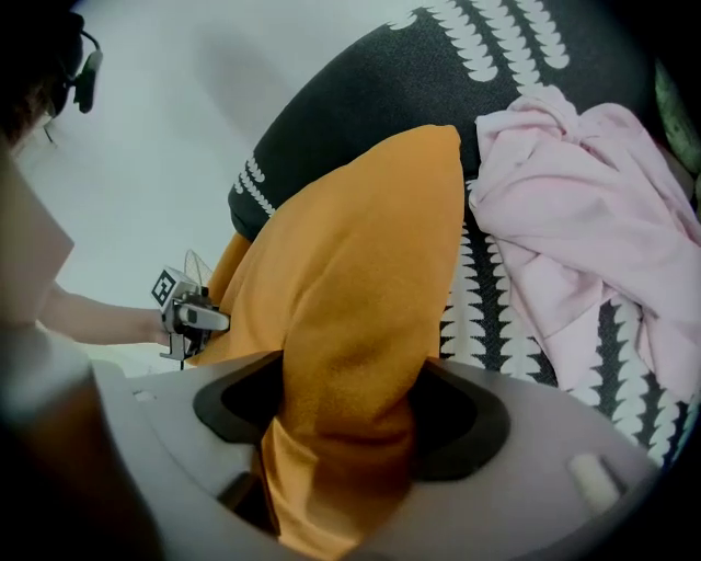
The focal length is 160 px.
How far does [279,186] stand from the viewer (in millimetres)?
409

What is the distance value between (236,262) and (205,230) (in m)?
0.521

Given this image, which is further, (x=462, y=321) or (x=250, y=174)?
(x=250, y=174)

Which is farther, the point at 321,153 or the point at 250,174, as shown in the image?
the point at 250,174

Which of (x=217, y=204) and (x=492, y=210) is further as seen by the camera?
(x=217, y=204)

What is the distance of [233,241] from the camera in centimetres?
63.3

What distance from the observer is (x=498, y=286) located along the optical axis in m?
0.171

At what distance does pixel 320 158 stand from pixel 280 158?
0.117m

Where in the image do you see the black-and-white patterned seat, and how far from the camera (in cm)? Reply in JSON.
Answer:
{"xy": [477, 319], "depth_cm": 17.0}

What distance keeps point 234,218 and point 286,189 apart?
36.0cm

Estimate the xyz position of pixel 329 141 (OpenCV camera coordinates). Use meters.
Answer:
(-0.038, -0.279, 0.286)

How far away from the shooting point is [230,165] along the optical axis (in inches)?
17.95

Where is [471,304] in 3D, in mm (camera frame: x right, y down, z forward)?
(160, 35, 183)

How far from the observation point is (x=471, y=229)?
0.226 metres

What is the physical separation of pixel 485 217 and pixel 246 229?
2.461 feet

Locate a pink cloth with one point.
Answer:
(581, 220)

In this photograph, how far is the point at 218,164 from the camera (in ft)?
1.479

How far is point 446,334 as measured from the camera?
0.185 meters

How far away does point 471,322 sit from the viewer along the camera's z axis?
17.2 cm
